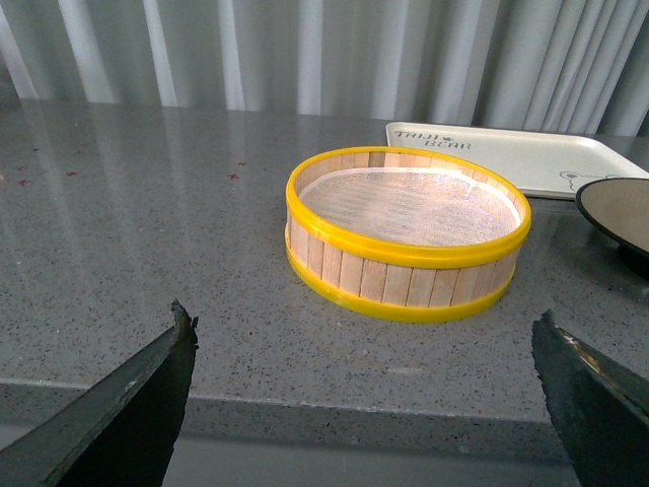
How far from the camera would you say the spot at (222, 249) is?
38.7 centimetres

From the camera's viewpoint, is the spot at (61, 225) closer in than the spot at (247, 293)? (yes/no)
No

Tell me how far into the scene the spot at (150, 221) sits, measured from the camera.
42.7 centimetres

